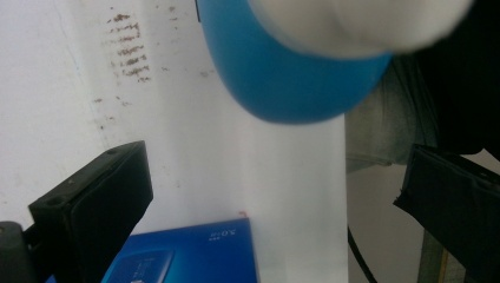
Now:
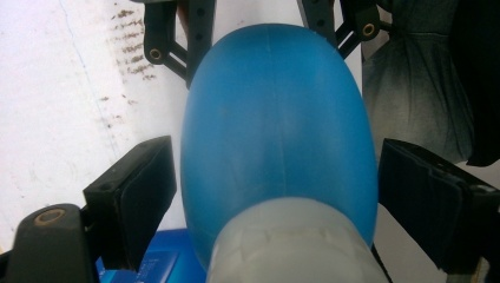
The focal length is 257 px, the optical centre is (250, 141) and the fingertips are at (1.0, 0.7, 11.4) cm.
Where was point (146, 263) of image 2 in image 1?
[142, 262]
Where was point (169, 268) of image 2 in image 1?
[166, 266]
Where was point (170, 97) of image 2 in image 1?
[164, 99]
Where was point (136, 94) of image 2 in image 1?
[130, 96]
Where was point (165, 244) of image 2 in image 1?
[159, 244]
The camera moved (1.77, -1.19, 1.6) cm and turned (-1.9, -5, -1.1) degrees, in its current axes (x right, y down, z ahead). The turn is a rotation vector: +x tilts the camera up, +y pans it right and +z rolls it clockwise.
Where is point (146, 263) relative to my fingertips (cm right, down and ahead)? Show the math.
In image 1: (142, 262)
Lens distortion: small
With the camera's turn undone = (142, 262) rotated by (1.9, 5, 1.1) degrees = (167, 246)
Parallax in x = 167 - 146 = 21 px
Pixels from centre = 167 - 250 = -83 px
Depth = (focal length * move right - pixels from centre * move ahead) / parallax = (257 * 1.77 - (-83) * 1.6) / 21 = (454.89 - (-132.8)) / 21 = 587.69 / 21 = 28.0 cm
Right of the camera = (x - centre x) * depth / focal length = (146 - 250) * 28.0 / 257 = -11.3 cm
Down from the camera = (y - centre y) * depth / focal length = (263 - 141) * 28.0 / 257 = 13.3 cm
From the fingertips = (right, down, depth) - fingertips = (-11.3, 13.3, 28.0) - (1.0, 0.7, 11.4) = (-12.3, 12.6, 16.6) cm
Between the fingers? no
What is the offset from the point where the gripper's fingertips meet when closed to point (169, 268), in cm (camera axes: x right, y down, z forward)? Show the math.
In image 1: (166, 266)
Lens distortion: small
With the camera's turn undone = (166, 266) rotated by (1.9, 5, 1.1) degrees = (189, 251)
Parallax in x = 189 - 169 = 20 px
Pixels from centre = 189 - 250 = -61 px
Depth = (focal length * move right - pixels from centre * move ahead) / parallax = (257 * 1.77 - (-61) * 1.6) / 20 = (454.89 - (-97.6)) / 20 = 552.49 / 20 = 27.6 cm
Right of the camera = (x - centre x) * depth / focal length = (169 - 250) * 27.6 / 257 = -8.7 cm
Down from the camera = (y - centre y) * depth / focal length = (268 - 141) * 27.6 / 257 = 13.6 cm
From the fingertips = (right, down, depth) - fingertips = (-8.7, 13.6, 27.6) - (1.0, 0.7, 11.4) = (-9.7, 12.9, 16.2) cm
Between the fingers? no
